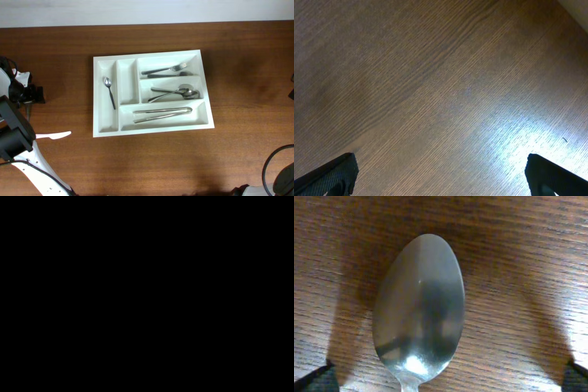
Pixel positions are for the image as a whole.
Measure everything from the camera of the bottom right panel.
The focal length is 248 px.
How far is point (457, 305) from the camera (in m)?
0.08
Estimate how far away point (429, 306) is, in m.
0.07
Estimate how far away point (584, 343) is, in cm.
9.0
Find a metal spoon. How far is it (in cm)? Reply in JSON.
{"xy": [419, 312], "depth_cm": 7.3}
